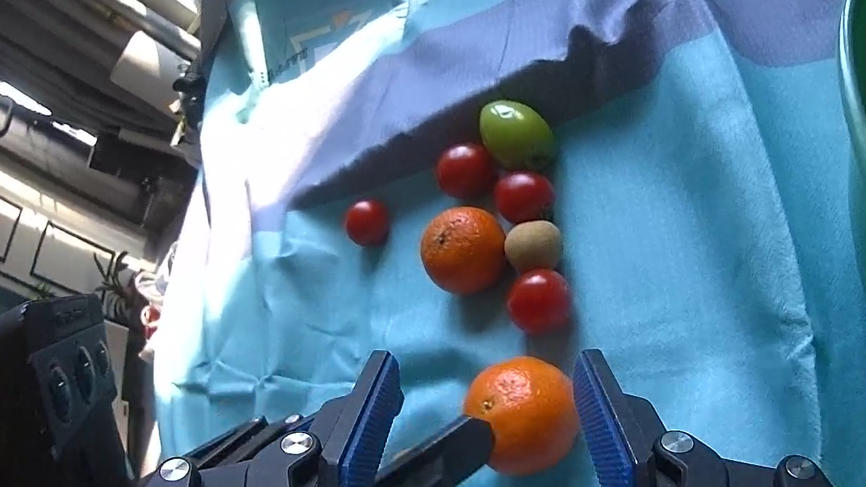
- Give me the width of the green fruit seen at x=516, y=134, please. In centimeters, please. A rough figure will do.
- around 4 cm
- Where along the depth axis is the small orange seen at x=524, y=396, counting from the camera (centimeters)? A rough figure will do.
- around 15 cm
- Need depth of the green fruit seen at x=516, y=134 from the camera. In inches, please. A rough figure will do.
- around 8 in
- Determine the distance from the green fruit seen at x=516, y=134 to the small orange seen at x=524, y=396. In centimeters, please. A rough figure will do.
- around 13 cm
